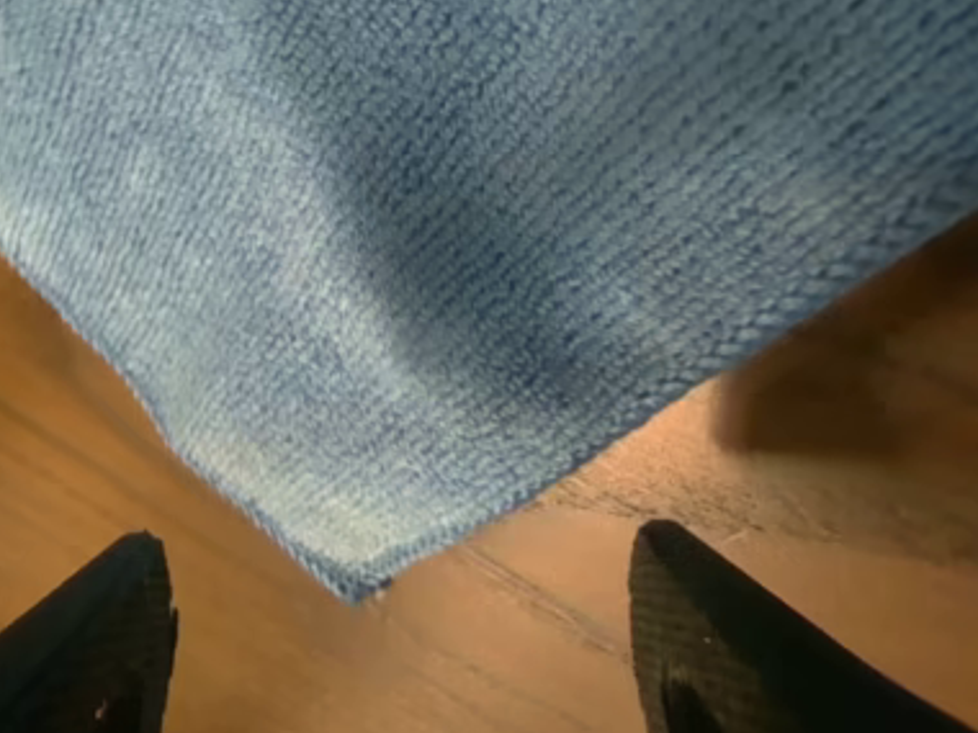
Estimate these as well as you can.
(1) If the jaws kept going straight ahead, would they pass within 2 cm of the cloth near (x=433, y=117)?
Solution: No.
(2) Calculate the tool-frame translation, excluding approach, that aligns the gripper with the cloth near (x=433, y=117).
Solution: Shift 0.6 cm right and 4.8 cm up.
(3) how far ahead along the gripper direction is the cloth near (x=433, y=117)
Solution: About 2.6 cm, forward only.
